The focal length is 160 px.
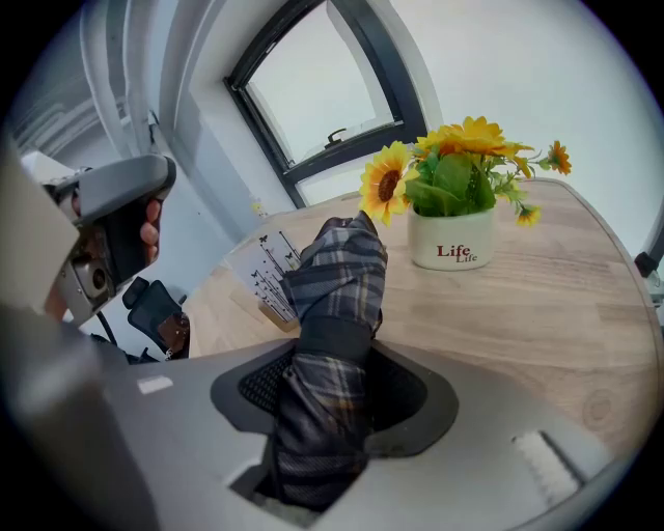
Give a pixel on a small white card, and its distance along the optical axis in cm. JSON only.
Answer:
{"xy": [261, 273], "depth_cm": 20.1}

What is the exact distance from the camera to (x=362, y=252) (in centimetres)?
10.2

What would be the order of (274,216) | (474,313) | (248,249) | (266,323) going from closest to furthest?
(474,313) → (248,249) → (266,323) → (274,216)

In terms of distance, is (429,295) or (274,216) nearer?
(429,295)

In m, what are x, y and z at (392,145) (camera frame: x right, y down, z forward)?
(0.060, -0.118, 0.132)

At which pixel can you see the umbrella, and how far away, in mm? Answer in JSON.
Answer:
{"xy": [334, 281], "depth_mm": 96}

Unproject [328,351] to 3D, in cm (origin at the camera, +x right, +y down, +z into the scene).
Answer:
(-0.3, 5.2, 8.3)

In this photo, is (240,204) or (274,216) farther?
(240,204)

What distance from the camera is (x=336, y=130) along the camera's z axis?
2.279 feet

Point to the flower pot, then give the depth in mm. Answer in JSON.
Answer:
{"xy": [451, 242], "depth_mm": 154}

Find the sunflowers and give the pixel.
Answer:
[467, 140]

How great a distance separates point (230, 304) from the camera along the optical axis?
370mm

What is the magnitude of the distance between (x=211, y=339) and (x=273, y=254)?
303mm

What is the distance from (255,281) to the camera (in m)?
0.20

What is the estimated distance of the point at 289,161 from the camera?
96.5 cm

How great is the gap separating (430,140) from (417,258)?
0.15 m

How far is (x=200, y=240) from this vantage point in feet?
3.85

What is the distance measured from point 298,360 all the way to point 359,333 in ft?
0.13

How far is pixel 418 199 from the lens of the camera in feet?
0.51

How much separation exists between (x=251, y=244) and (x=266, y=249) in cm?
2.0

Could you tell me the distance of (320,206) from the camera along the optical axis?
0.64 m
